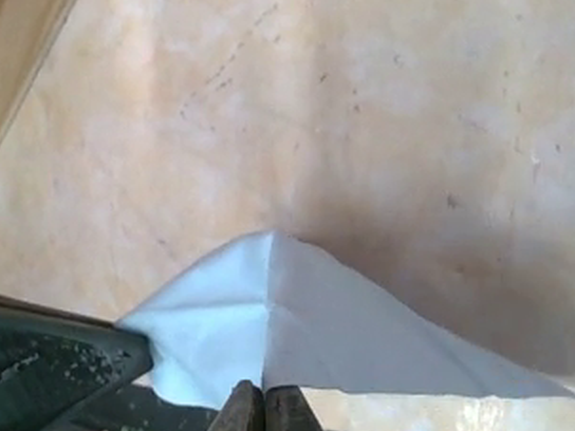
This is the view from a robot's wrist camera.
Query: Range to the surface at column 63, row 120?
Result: 399 millimetres
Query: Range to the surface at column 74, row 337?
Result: 227 millimetres
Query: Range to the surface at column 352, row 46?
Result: 269 millimetres
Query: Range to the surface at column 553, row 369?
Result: 218 millimetres
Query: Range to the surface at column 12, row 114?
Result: 431 millimetres
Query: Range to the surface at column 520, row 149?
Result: 226 millimetres
